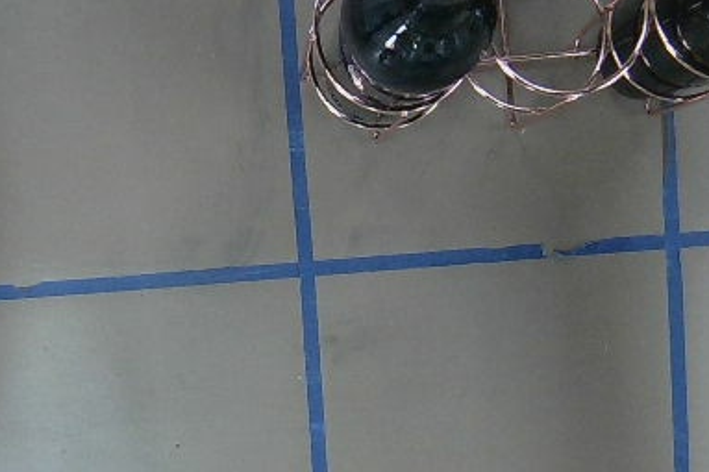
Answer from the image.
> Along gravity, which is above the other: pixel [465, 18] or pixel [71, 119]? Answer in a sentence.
The one that's higher is pixel [465, 18].
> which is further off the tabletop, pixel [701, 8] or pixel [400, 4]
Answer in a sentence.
Of pixel [701, 8] and pixel [400, 4], pixel [400, 4] is higher.
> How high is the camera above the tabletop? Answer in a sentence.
The lens's height over the tabletop is 555 millimeters.
